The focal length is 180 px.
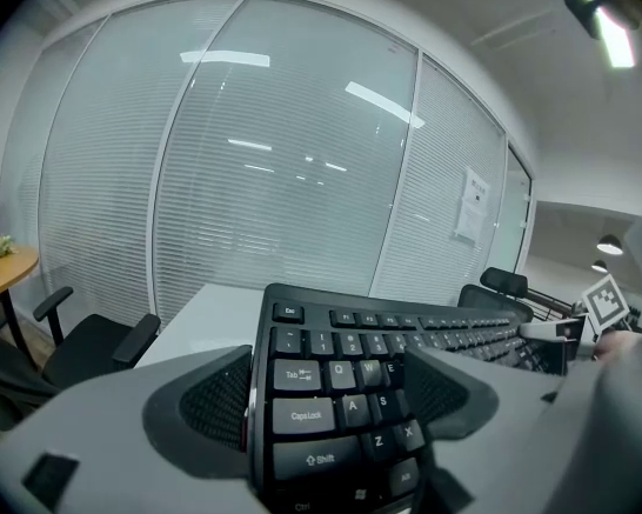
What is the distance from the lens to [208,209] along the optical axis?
2.111 ft

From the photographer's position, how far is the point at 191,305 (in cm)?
50.1

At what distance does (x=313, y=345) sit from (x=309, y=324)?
0.01 m

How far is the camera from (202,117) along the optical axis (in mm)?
540

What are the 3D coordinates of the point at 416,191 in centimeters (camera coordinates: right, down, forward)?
(50.5, -35.4, 84.0)

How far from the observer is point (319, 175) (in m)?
0.72

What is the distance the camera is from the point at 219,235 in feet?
2.22

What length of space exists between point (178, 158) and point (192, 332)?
2.180 ft

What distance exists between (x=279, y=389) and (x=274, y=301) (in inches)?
2.09

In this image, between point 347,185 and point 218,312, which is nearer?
point 218,312

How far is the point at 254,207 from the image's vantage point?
688 mm

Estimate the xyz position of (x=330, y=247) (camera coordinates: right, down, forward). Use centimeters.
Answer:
(4.5, -4.3, 80.4)

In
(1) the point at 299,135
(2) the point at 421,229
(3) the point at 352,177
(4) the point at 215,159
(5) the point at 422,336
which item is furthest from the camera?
(2) the point at 421,229

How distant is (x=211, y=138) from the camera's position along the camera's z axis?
22.64 inches

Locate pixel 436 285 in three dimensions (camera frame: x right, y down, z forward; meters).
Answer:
(0.763, 0.184, 1.029)

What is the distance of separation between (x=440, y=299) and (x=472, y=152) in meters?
1.06

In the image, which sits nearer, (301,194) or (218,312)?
(218,312)

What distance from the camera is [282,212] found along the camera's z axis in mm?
720

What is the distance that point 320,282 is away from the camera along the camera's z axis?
0.83 meters

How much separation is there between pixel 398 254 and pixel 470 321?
81.7 centimetres

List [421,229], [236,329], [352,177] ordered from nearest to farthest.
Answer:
[236,329], [352,177], [421,229]

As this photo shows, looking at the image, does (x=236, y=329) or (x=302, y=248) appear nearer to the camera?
(x=236, y=329)

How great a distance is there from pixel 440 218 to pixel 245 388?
1.17 m
